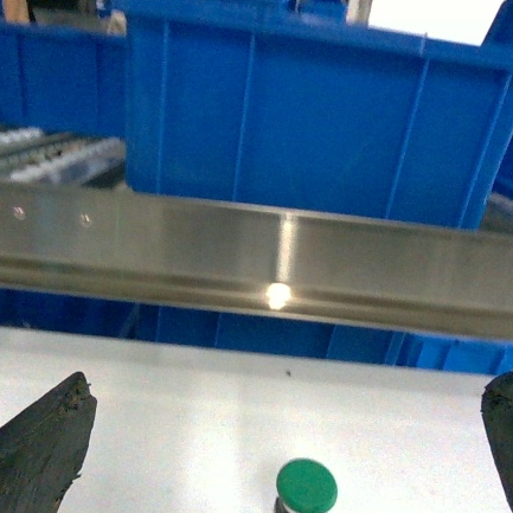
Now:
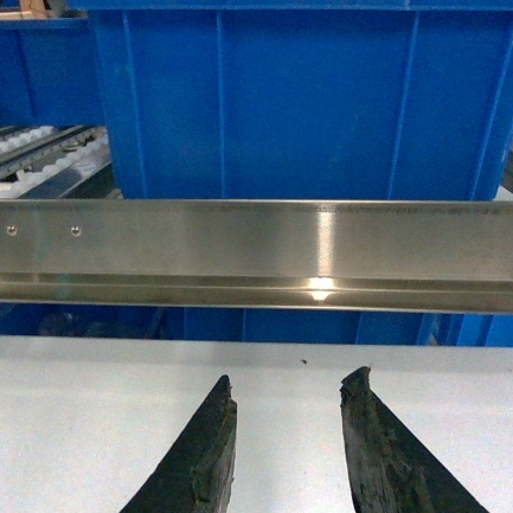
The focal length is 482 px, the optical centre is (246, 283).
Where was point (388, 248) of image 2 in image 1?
[380, 267]
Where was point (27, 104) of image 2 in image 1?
[19, 106]
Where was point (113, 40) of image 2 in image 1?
[150, 46]
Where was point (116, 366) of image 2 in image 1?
[101, 364]
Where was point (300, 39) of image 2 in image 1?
[323, 69]
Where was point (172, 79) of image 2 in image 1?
[201, 90]
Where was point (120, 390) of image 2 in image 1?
[105, 386]
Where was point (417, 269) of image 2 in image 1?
[404, 290]
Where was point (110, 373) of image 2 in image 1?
[95, 370]
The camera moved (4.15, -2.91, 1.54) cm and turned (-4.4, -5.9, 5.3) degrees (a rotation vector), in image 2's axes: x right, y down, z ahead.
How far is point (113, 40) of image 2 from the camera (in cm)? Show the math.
In image 1: (150, 46)
Lens distortion: small
Without the rotation = (150, 46) rotated by (4.4, 5.9, -5.3) degrees = (174, 11)
Parallax in x = 174 - 113 = 61 px
Pixels from centre = 174 - 246 = -72 px
Depth = (focal length * move right - pixels from centre * move ahead) / parallax = (482 * 4.15 - (-72) * 1.54) / 61 = (2000.3 - (-110.88)) / 61 = 2111.18 / 61 = 34.6 cm
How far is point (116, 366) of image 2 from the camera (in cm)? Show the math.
In image 1: (101, 364)
Lens distortion: small
Without the rotation = (101, 364) rotated by (4.4, 5.9, -5.3) degrees = (161, 335)
Parallax in x = 161 - 116 = 45 px
Pixels from centre = 161 - 246 = -85 px
Depth = (focal length * move right - pixels from centre * move ahead) / parallax = (482 * 4.15 - (-85) * 1.54) / 45 = (2000.3 - (-130.9)) / 45 = 2131.2 / 45 = 47.4 cm
